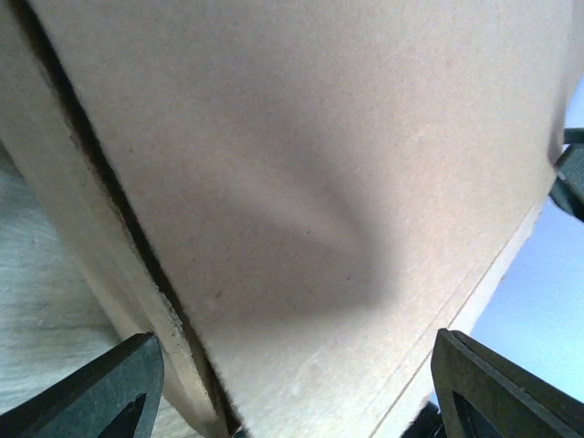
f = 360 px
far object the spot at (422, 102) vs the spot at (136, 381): The spot at (422, 102).
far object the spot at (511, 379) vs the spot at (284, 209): The spot at (284, 209).
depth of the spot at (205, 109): 6.8 centimeters.
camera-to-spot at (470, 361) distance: 7.4 centimeters.
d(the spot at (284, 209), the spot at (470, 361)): 5.2 centimeters.
